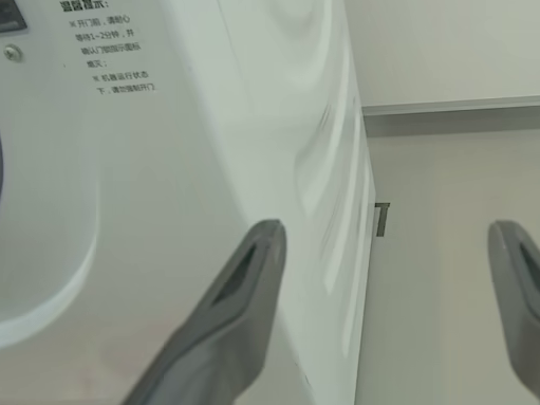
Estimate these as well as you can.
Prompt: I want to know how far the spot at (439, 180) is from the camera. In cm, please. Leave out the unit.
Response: 86

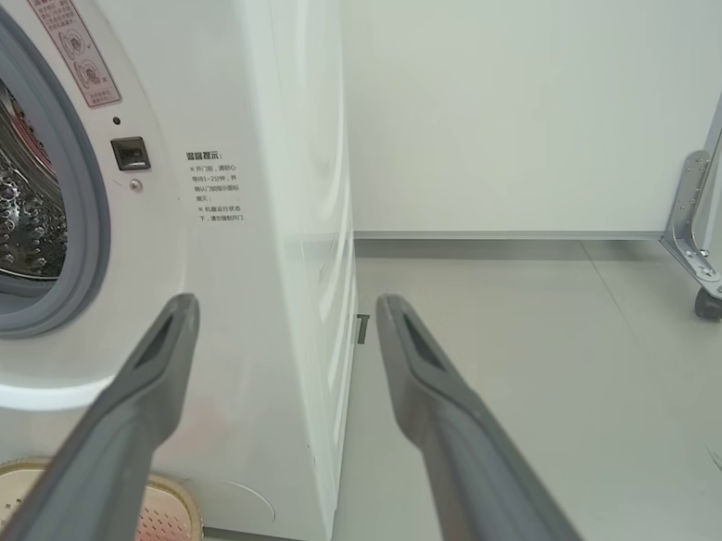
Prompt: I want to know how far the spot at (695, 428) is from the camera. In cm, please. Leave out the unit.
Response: 67

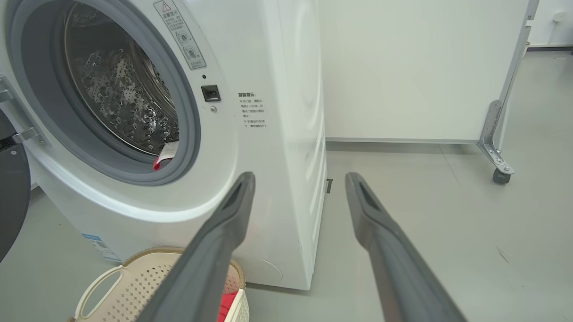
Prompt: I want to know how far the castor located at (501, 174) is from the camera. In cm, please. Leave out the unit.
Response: 72

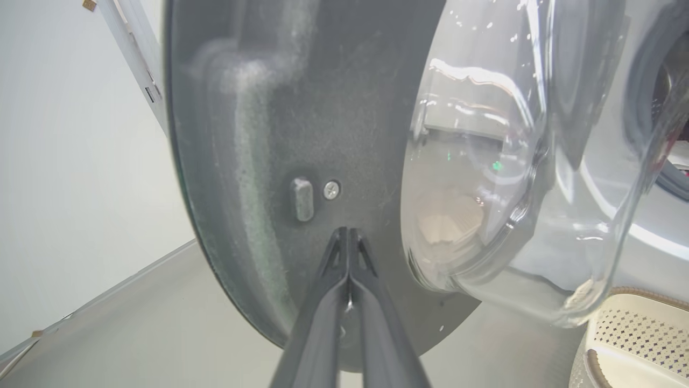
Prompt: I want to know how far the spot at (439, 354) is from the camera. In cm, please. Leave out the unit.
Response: 46

